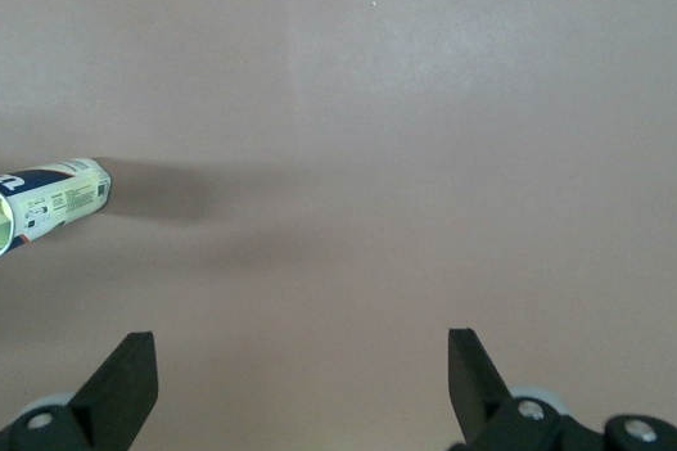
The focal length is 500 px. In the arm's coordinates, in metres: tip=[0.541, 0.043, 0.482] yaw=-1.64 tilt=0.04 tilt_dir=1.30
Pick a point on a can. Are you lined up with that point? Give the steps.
Can: pixel (18, 208)
Going straight down, the gripper lands at: (339, 163)
Offset right in the picture ≈ -0.293 m
Offset up in the picture ≈ -0.015 m
Picture right, in the arm's axes = (cos(yaw), sin(yaw)) = (cos(-1.64), sin(-1.64)) = (-0.069, -0.998)
Picture up, in the arm's axes = (-sin(yaw), cos(yaw)) = (0.998, -0.069)
Move = offset right × picture right + offset up × picture up = -0.293 × (-0.069, -0.998) + (-0.015) × (0.998, -0.069) = (0.005, 0.293) m
New position = tip + move = (0.541, 0.043) + (0.005, 0.293) = (0.546, 0.336) m
Distance to move = √(0.005² + 0.293²) = 0.293 m
Lined up (within 0.02 m)? 0.293 ≥ 0.02, so no
